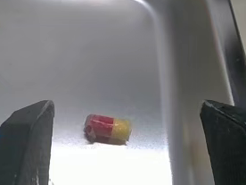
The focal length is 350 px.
For my lab report, what is the width of the red-yellow capsule seen at (108,129)? Answer: about 0.011m
How long is the red-yellow capsule seen at (108,129) at its longest point? Answer: about 0.018m
Tell me the distance from the viewpoint to the red-yellow capsule seen at (108,129). Answer: about 0.136m
